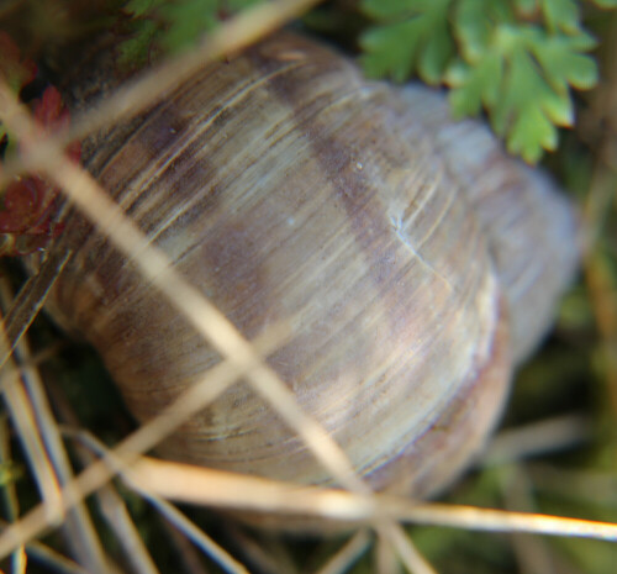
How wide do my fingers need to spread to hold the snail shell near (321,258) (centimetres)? 3.5 centimetres
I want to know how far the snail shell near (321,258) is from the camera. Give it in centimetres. 6.7 centimetres
